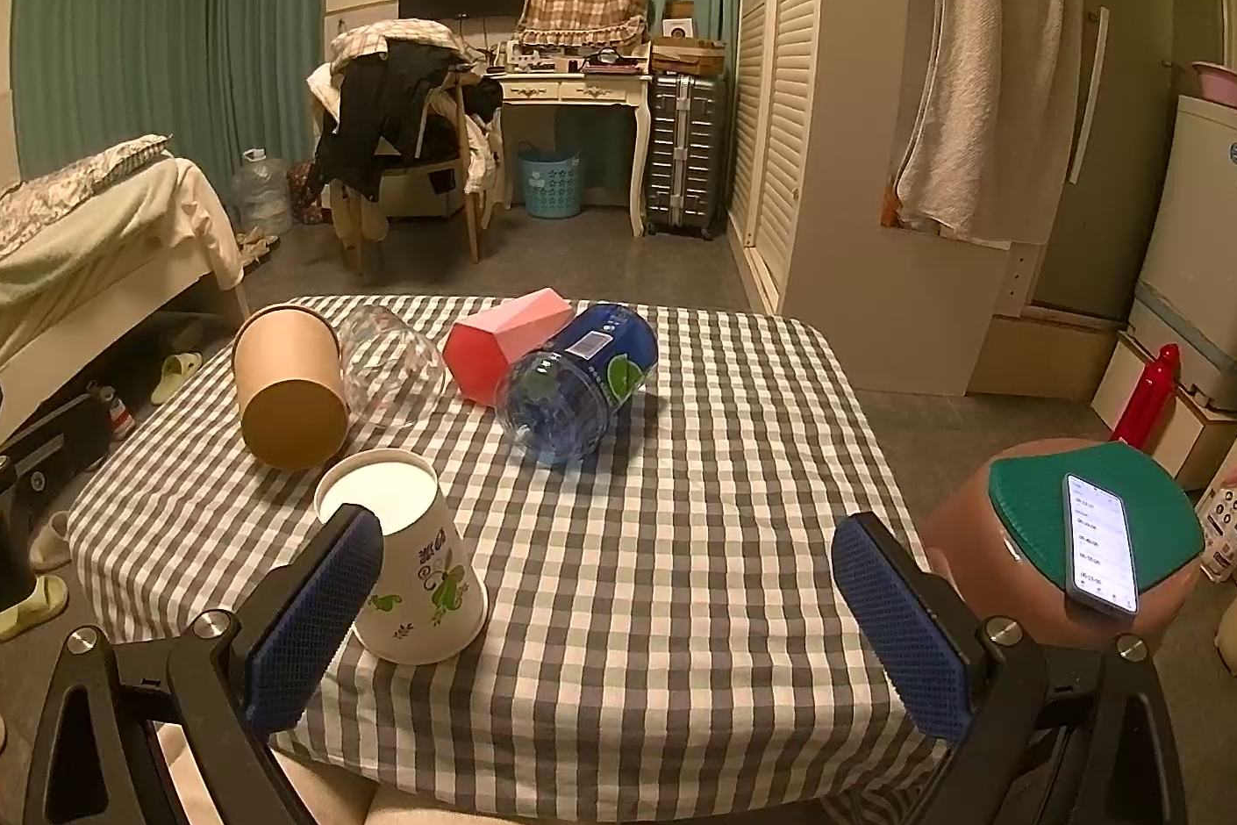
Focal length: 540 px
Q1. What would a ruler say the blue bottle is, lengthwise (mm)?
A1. 118 mm.

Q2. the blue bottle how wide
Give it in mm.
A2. 59 mm.

